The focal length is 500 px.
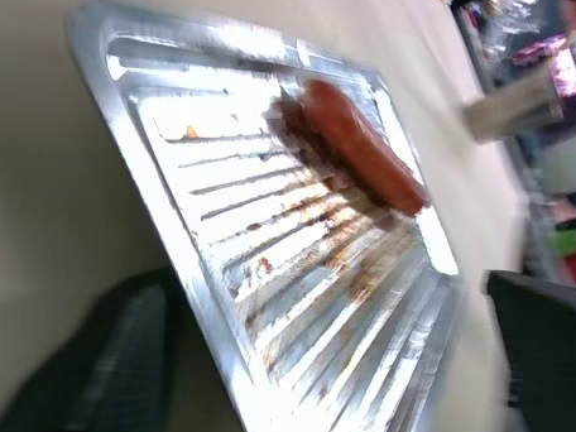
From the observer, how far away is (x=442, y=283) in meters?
0.229

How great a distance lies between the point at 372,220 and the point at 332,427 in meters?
0.094

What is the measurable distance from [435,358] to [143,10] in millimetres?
149

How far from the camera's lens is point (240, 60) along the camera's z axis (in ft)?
0.491

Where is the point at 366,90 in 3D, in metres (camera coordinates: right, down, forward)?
(0.037, -0.059, 0.237)

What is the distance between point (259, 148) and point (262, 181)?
0.037 feet

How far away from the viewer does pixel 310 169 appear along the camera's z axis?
16.9 cm

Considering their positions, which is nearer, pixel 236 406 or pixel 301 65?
pixel 236 406

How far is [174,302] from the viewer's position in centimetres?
9.0

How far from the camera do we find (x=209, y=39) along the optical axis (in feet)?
0.439

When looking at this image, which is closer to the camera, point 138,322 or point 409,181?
point 138,322

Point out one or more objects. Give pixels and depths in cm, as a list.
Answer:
- sausage tray [277,274]: 13.1 cm

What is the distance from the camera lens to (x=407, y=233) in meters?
0.220

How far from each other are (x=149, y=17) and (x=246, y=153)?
0.149 ft

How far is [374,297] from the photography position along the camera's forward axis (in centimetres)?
16.6

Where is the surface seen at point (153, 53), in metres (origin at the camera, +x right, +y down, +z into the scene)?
(-0.029, -0.035, 0.112)

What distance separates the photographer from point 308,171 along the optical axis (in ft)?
0.551
